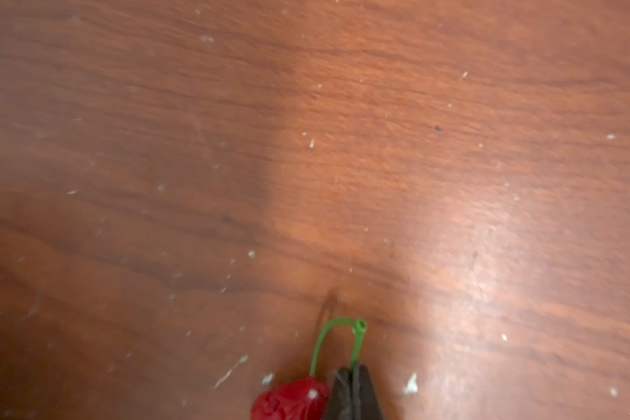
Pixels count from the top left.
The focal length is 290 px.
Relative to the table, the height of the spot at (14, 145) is 0.0 inches.
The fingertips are 0.7 inches off the table.
